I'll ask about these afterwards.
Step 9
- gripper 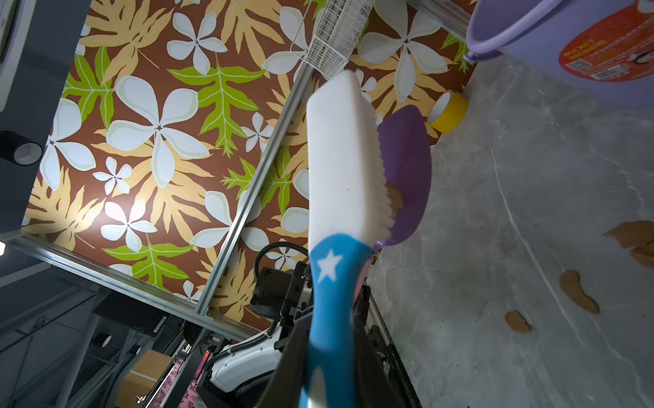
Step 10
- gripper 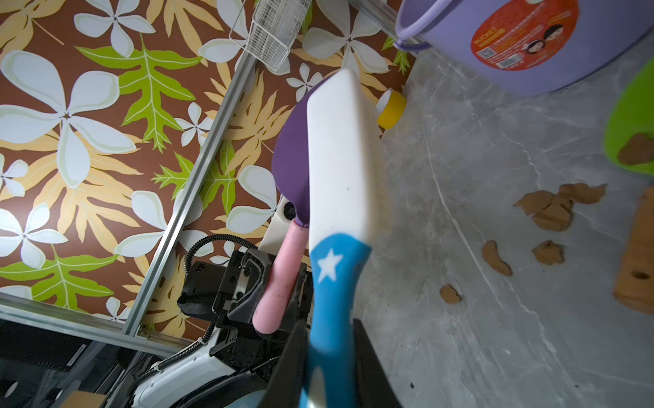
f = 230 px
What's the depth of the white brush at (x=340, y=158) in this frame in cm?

That's 10 centimetres.

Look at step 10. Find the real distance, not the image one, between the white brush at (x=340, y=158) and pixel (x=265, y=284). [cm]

Close to 13 centimetres.

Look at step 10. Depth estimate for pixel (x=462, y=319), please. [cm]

It's 26 centimetres away.

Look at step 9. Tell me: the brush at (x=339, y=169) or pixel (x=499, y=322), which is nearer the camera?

It's the brush at (x=339, y=169).

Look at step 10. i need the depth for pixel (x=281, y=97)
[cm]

About 63 centimetres from the camera.

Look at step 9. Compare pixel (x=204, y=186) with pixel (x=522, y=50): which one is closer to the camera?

I'd say pixel (x=522, y=50).

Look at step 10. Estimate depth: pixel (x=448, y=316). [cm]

It's 28 centimetres away.

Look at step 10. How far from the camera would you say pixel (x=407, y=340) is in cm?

Depth: 31 centimetres.

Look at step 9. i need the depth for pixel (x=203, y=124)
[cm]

It's about 62 centimetres away.

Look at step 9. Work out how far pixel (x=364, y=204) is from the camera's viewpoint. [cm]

9 centimetres.

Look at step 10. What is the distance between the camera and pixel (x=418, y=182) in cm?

The camera is 43 centimetres from pixel (x=418, y=182).

